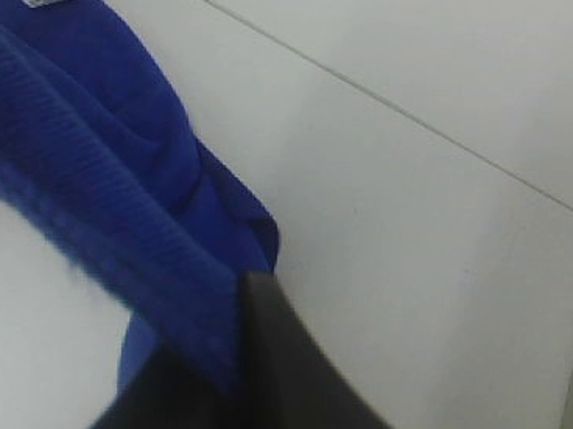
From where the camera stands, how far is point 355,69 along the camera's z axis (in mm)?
589

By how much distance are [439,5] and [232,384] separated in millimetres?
564

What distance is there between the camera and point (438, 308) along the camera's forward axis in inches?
21.73

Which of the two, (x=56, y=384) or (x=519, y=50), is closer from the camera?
(x=56, y=384)

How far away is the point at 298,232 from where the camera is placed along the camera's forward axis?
0.546 metres

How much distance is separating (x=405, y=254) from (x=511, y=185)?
100 millimetres

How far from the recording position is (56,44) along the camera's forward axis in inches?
21.23

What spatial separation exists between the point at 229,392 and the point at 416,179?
48.4 cm

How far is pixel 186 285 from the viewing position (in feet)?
0.346

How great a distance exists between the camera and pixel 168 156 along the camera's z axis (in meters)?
0.520

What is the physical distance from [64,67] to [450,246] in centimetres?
30.0

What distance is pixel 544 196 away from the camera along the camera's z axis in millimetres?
591

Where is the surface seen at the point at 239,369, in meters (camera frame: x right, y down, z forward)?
(-0.006, 0.020, 0.103)

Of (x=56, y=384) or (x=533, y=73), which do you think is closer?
(x=56, y=384)

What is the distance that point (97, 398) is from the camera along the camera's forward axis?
1.611ft

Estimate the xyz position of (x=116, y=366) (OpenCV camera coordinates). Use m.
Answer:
(-0.108, 0.095, 0.498)

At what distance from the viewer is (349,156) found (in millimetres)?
569

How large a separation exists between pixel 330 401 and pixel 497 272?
1.650 feet

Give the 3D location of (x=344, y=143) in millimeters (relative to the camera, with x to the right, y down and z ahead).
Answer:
(43, -52, 571)

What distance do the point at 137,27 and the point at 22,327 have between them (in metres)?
0.229
